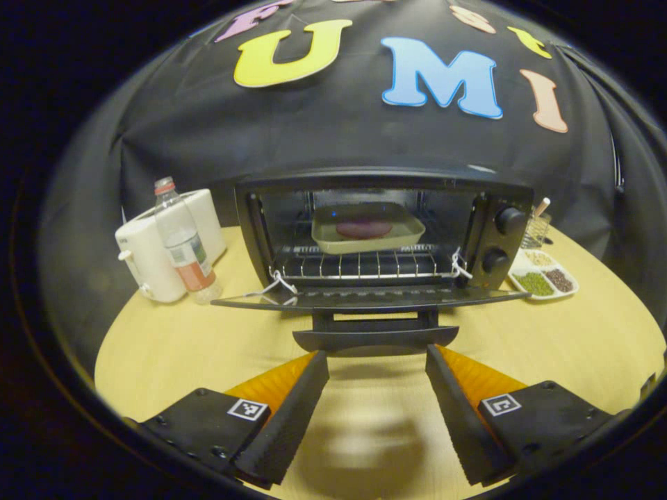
the table at (203, 348) observed depth: 243 millimetres
the door handle at (376, 338) distance from viewpoint: 142 millimetres
the spot at pixel (235, 158) vs the spot at pixel (402, 398) closest: The spot at pixel (402, 398)
closest to lens, the spot at pixel (542, 245) or the spot at pixel (505, 312): The spot at pixel (505, 312)
estimated depth of the spot at pixel (277, 219): 285 millimetres
the door handle at (376, 338) / the table at (203, 348) distance: 251 millimetres
d(the spot at pixel (402, 398), the spot at pixel (542, 245)): 542 millimetres
